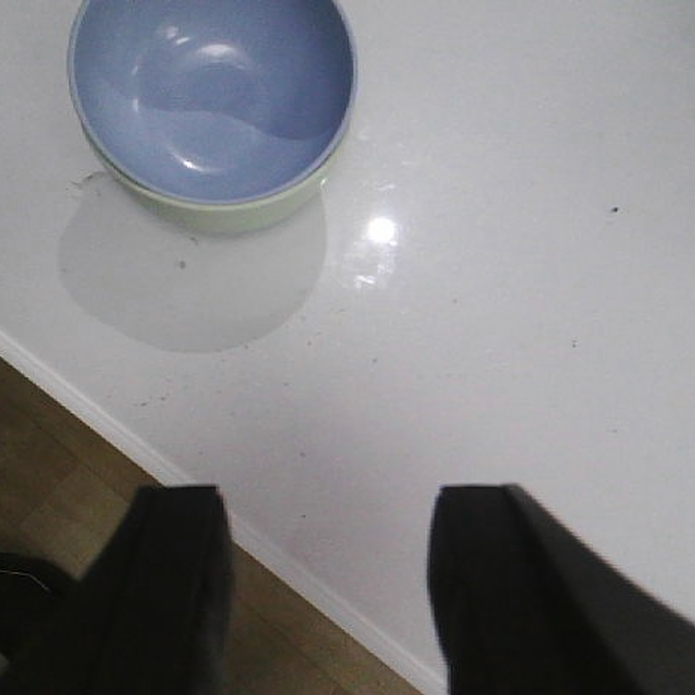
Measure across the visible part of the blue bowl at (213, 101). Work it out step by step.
Actual size ≈ 13.0 cm
Edges: (75, 102), (351, 102)
Size in the image = 351 - 75 = 276 px
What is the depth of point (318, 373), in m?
0.370
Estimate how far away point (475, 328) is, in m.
0.385
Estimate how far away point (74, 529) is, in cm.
104.3
